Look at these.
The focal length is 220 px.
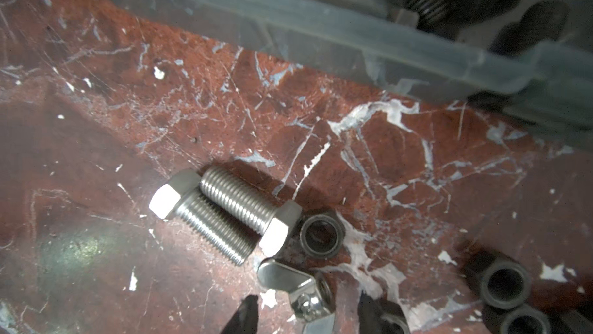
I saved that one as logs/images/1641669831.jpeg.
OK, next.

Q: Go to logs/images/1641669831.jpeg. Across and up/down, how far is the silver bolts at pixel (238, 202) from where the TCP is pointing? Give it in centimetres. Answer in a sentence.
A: In the plane at right angles to the fingers, the tool must move to align with the silver bolts at pixel (238, 202) by 3.0 centimetres to the left and 3.2 centimetres up.
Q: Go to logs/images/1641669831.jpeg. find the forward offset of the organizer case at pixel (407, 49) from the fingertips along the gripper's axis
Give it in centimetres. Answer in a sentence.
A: Projected onto the approach axis, the distance from the fingertips to the organizer case at pixel (407, 49) comes to 0.6 centimetres.
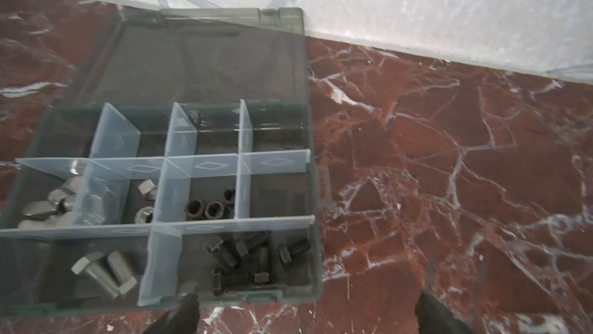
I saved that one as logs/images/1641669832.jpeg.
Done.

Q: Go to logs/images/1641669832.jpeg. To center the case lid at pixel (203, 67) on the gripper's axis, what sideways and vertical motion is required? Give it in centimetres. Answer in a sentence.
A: The sideways and vertical offset from the gripper's axis to the case lid at pixel (203, 67) is 14.8 centimetres to the left and 7.8 centimetres up.
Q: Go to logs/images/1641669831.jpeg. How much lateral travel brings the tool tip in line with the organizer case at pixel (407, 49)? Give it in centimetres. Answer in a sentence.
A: Relative to the jaws, the side-to-side position of the organizer case at pixel (407, 49) is 2.9 centimetres to the right.
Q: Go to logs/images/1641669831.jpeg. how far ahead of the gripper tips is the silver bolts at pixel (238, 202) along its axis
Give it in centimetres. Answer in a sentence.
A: The along-axis distance from the fingertips to the silver bolts at pixel (238, 202) works out to 2.6 centimetres.
